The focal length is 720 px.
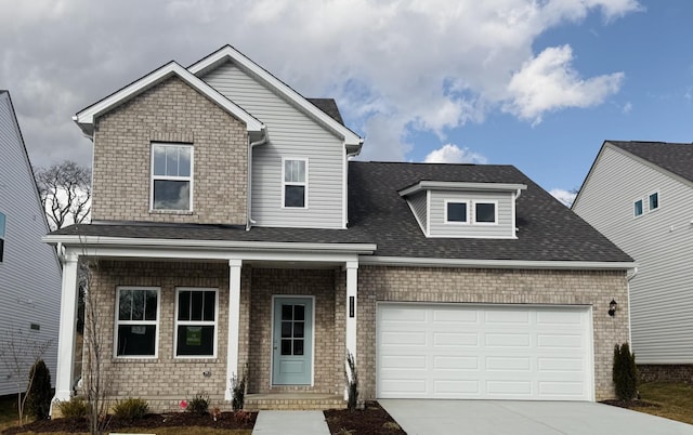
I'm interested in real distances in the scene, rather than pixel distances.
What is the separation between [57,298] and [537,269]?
18.7 metres

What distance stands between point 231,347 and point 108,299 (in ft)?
10.3

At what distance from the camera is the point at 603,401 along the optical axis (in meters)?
16.3

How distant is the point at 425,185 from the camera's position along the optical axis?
17609 mm

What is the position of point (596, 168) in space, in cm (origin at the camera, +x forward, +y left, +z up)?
(2720, -943, 186)

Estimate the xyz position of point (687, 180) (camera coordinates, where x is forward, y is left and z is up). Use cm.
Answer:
(2108, -997, 109)

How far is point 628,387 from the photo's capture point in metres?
16.2

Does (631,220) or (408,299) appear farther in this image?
(631,220)

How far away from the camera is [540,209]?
19.8 meters

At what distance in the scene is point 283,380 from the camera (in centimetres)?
1641

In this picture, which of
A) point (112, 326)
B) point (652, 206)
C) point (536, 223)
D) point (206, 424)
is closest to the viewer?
point (206, 424)

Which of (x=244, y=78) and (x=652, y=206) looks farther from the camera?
(x=652, y=206)

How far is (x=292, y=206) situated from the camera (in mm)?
16938

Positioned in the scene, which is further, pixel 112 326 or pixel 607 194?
pixel 607 194

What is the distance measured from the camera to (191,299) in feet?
52.2

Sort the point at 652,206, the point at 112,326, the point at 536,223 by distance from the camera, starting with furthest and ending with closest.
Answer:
the point at 652,206 → the point at 536,223 → the point at 112,326

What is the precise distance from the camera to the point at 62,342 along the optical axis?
45.8ft

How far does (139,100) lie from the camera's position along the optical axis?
1591 centimetres

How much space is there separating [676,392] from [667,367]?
3.56m

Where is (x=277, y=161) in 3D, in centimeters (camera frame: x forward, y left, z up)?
(1706, 163, 132)

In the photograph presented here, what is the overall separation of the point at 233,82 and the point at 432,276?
6661mm

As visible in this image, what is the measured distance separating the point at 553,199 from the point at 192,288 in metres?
10.6

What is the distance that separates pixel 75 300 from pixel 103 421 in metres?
4.18
